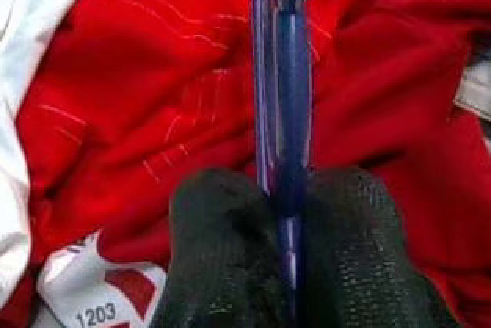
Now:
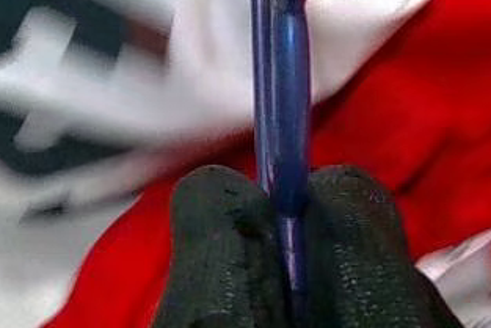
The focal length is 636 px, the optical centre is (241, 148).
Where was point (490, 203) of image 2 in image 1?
[109, 199]
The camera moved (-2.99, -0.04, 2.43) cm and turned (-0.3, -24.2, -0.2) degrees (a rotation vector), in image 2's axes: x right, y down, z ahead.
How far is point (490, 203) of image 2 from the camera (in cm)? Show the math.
In image 1: (109, 199)
Lens distortion: small
Without the rotation = (109, 199) rotated by (0.3, 24.2, 0.2) degrees = (382, 196)
Disparity in x = 382 - 490 = -108 px
Pixels from centre = 382 - 241 = 141 px
Depth = (focal length * move right - pixels from centre * move ahead) / disparity = (636 * (-2.99) - 141 * 2.43) / (-108) = (-1901.64 - 342.63) / (-108) = -2244.27 / (-108) = 20.8 cm
